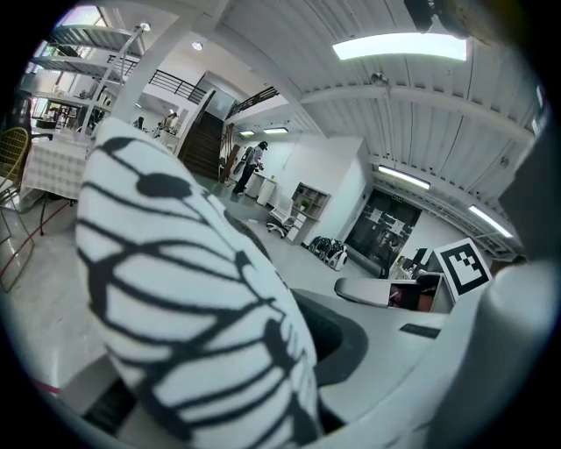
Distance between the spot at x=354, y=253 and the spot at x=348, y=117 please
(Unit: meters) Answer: 4.06
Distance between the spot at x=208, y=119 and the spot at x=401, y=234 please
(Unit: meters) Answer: 9.03
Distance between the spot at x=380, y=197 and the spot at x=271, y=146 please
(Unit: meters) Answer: 4.36
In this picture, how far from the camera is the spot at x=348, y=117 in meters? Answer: 2.03
